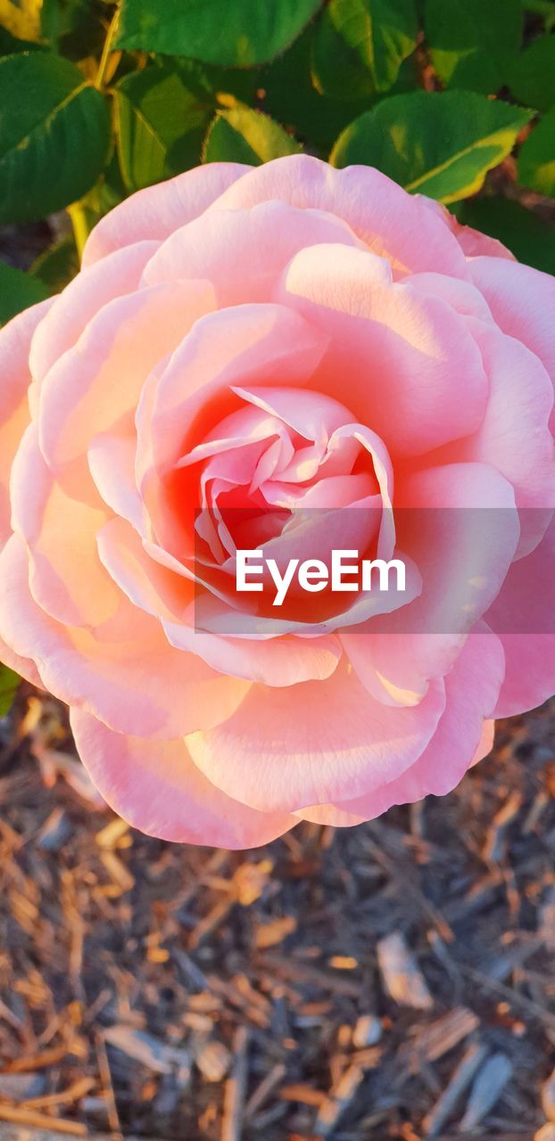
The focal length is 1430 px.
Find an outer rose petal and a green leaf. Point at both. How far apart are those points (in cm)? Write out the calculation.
Outer rose petal: at (313, 742), depth ≈ 27.6 cm
Green leaf: at (433, 139), depth ≈ 33.7 cm
Offset across the image ≈ 13.8 cm
Depth offset = 33.7 − 27.6 = 6.1 cm
Total distance = √(offset across the image² + depth offset²) = √(13.8² + 6.1²) = 15.1 cm
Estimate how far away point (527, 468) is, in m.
0.265
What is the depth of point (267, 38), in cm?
31.7
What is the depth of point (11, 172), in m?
0.356
